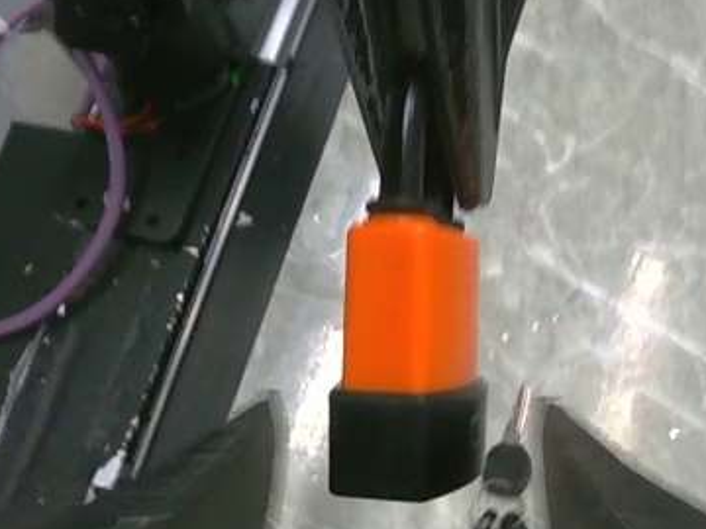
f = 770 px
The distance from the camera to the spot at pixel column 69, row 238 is 41.2 cm.
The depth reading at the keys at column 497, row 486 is 33.6 cm.
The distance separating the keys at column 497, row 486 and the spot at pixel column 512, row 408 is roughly 3.8 cm.
